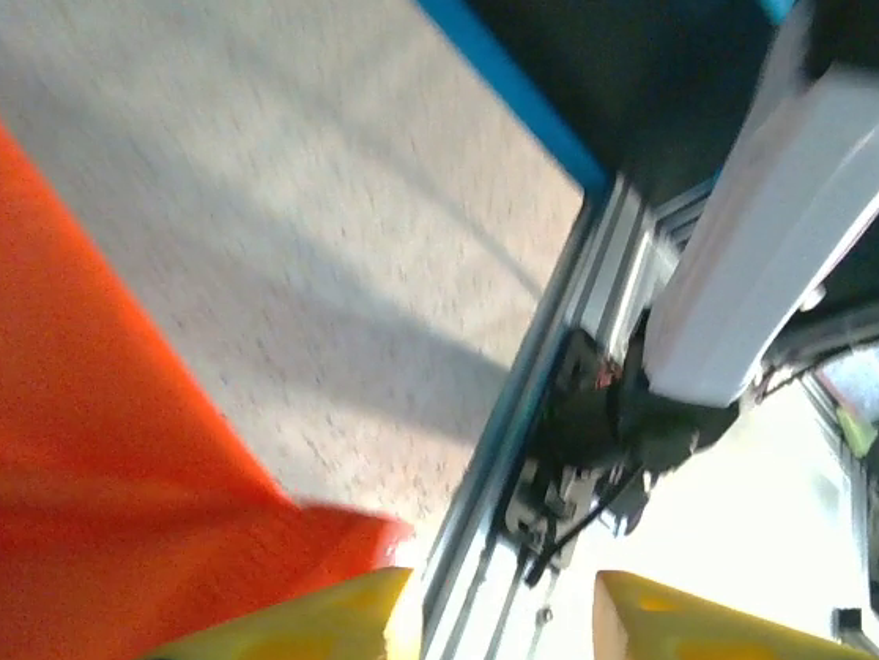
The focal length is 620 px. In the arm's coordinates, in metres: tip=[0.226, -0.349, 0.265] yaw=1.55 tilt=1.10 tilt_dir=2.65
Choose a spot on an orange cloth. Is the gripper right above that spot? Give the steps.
Orange cloth: at (144, 531)
Where the gripper would land: (132, 640)
Error right in the image ~ -0.008 m
Error up in the image ~ 0.045 m
Image right, in the arm's axes = (cos(yaw), sin(yaw)) = (cos(1.55), sin(1.55)) = (0.021, 1.000)
Image up, in the arm's axes = (-sin(yaw), cos(yaw)) = (-1.000, 0.021)
Move = error right * image right + error up * image up = -0.008 * (0.021, 1.000) + 0.045 * (-1.000, 0.021) = (-0.045, -0.007) m
New position = tip + move = (0.226, -0.349) + (-0.045, -0.007) = (0.181, -0.356) m
Distance to move = sqrt((-0.045)**2 + (-0.007)**2) = 0.046 m
Lined up (within 0.02 m)? 0.046 >= 0.02, so no
